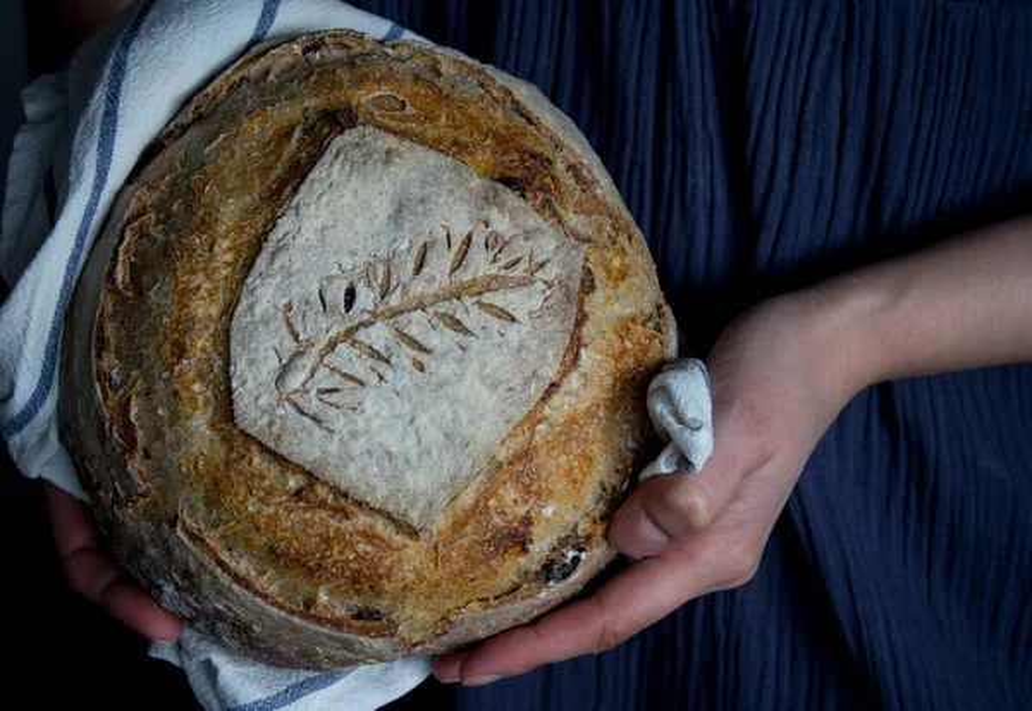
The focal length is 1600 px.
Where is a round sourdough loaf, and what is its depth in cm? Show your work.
Position in the image: (360, 357)
Endpoints: (288, 661), (437, 52)
Size in pixels = √((437 − 288)² + (661 − 52)²) = 627 px
Actual size ≈ 21.0 cm
Depth = focal length × actual size / size in pixels = 1600 × 21.0 / 627 = 53.6 cm
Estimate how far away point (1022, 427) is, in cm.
65.2
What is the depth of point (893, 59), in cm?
59.6
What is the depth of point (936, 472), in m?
0.637
